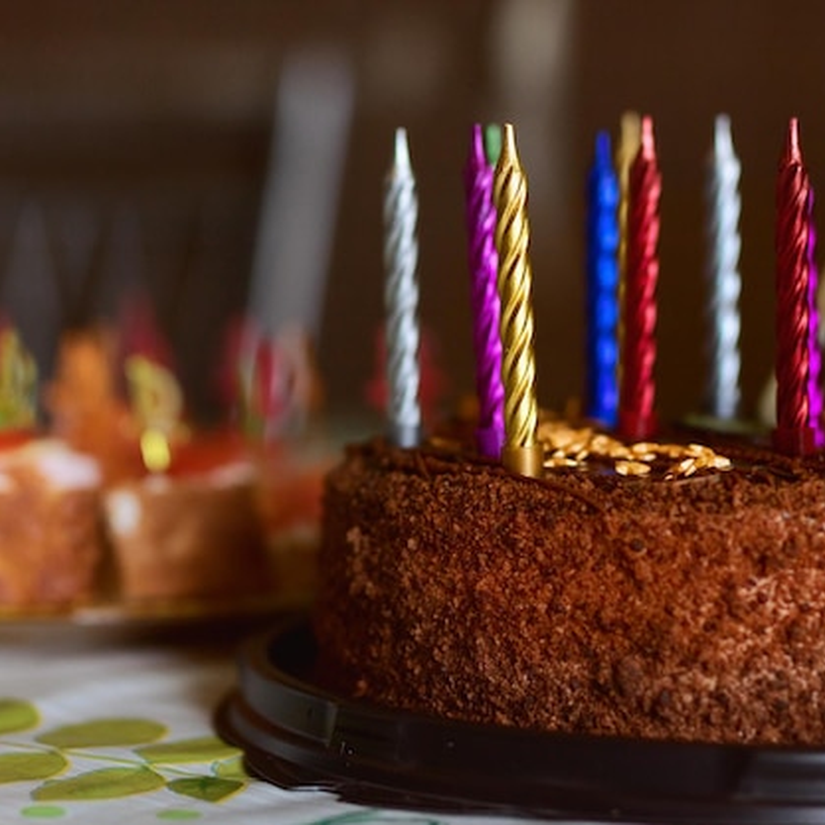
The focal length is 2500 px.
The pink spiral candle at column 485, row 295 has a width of 0.6 centimetres.
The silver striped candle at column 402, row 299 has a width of 0.7 centimetres.
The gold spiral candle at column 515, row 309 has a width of 0.6 centimetres.
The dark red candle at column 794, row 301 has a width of 0.6 centimetres.
